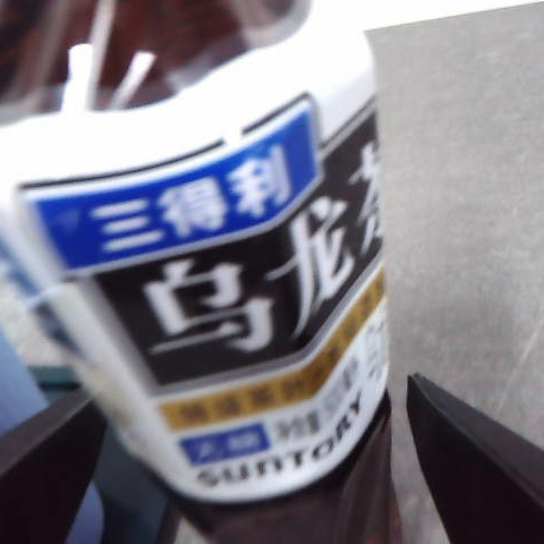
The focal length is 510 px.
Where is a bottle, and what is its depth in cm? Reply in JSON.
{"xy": [161, 163], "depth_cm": 5.2}
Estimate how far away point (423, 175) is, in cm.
32.9
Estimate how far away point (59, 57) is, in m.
0.055
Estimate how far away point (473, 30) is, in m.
0.479
